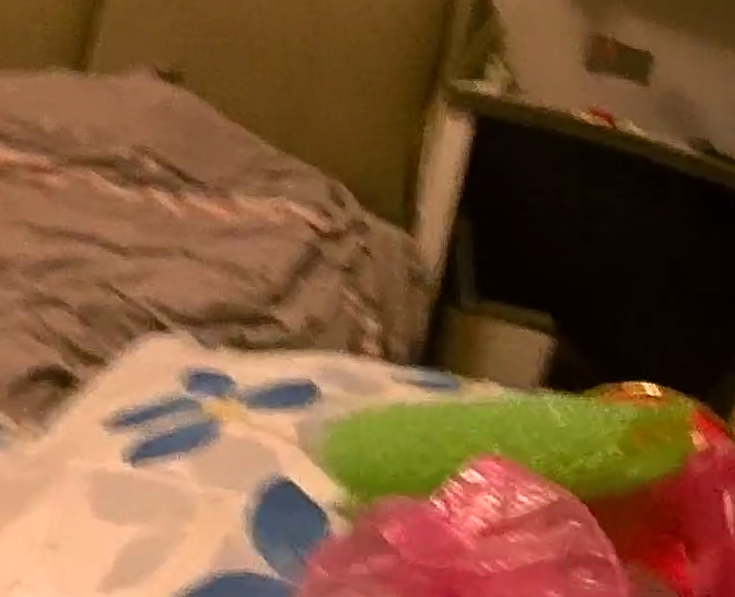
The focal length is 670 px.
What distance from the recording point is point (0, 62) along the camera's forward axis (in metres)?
1.567

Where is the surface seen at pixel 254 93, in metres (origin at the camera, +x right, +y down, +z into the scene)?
(-0.257, -0.474, 1.458)

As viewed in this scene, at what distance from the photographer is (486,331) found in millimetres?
1420

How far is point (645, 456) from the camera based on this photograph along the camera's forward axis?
0.157 meters

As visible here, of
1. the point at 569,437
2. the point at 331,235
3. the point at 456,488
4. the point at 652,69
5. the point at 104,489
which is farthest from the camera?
the point at 652,69

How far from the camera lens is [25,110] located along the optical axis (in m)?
1.284

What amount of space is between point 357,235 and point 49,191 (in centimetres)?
57.1

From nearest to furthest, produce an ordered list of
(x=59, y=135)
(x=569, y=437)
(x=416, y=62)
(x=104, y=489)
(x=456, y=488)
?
(x=456, y=488) → (x=569, y=437) → (x=104, y=489) → (x=59, y=135) → (x=416, y=62)

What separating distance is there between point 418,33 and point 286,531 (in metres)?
1.384

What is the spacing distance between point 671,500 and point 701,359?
133.9 centimetres

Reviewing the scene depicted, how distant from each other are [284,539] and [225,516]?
24mm

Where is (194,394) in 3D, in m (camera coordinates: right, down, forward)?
(-0.084, 0.044, 0.312)

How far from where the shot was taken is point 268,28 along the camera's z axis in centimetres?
145.0

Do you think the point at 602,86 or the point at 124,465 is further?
the point at 602,86

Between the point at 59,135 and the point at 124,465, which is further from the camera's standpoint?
the point at 59,135

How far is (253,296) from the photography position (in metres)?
0.853

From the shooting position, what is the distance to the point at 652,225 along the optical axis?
1.336 m

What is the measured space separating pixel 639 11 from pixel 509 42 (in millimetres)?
350

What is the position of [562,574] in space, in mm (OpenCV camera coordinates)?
(36, 50, 110)

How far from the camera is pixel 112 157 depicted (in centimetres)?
123.6

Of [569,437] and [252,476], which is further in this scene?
[252,476]

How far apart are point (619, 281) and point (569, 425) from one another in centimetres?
134.9

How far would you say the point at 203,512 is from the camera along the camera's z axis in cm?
22.2
